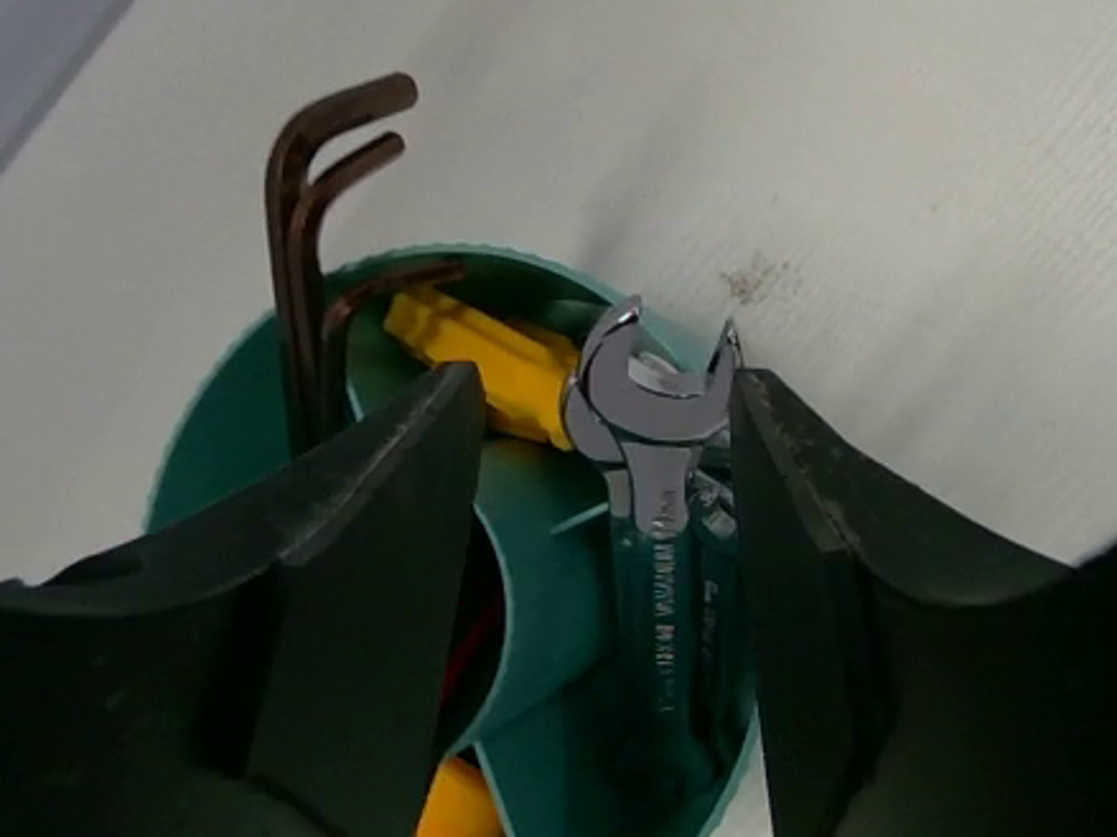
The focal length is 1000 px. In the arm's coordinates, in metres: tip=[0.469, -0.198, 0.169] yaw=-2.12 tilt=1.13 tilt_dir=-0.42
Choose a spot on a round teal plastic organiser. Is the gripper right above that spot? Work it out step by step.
Round teal plastic organiser: pixel (533, 716)
Going straight down, the gripper lands at: (653, 408)
Offset right in the image: about -0.034 m
Offset up in the image: about -0.059 m
Image right, in the arm's axes = (cos(yaw), sin(yaw)) = (cos(-2.12), sin(-2.12)) = (-0.522, -0.853)
Image up, in the arm's axes = (-sin(yaw), cos(yaw)) = (0.853, -0.522)
Move = offset right * image right + offset up * image up = -0.034 * (-0.522, -0.853) + (-0.059) * (0.853, -0.522) = (-0.033, 0.060) m
Goal = tip + move = (0.469, -0.198) + (-0.033, 0.060) = (0.436, -0.138) m
Length of the move = sqrt((-0.033)^2 + 0.060^2) = 0.068 m
Lined up (within 0.02 m)? 0.068 >= 0.02, so no
